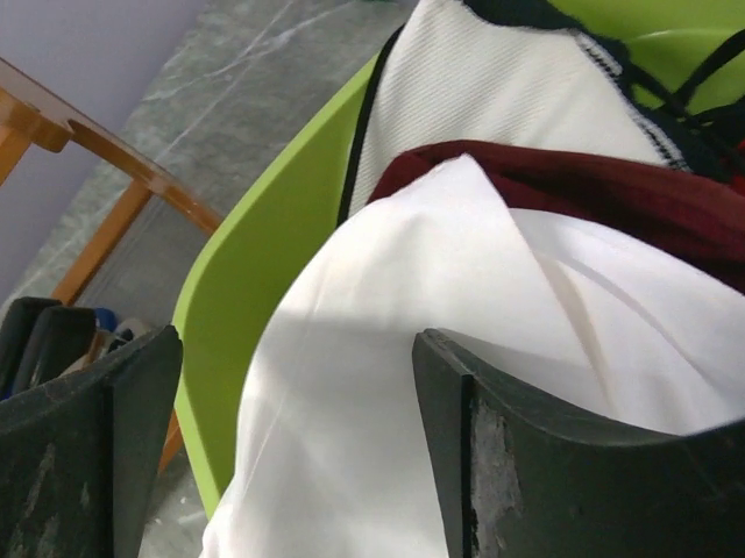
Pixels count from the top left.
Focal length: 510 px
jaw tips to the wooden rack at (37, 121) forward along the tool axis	3.3 in
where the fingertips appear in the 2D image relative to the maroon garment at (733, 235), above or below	Below
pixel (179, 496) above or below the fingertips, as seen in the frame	Below
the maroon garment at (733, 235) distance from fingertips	4.6 in
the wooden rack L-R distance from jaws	Left by 3.9 in
